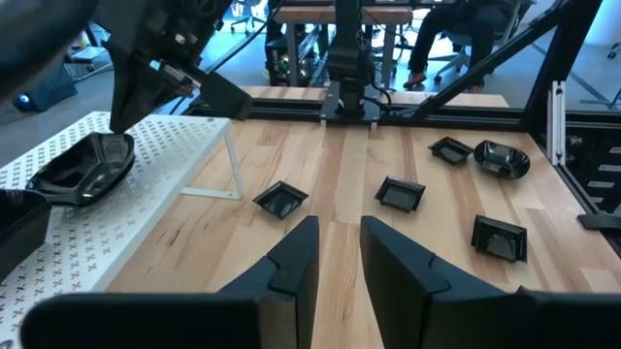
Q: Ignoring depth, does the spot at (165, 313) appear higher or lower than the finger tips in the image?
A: lower
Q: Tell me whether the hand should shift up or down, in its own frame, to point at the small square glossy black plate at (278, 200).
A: down
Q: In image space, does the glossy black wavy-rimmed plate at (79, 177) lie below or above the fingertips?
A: above
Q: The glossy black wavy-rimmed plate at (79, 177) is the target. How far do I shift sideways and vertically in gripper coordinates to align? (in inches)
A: left: 10 in, then down: 2 in
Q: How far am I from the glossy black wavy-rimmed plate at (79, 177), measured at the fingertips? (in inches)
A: 12 in
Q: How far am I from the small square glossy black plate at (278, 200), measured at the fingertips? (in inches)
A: 15 in
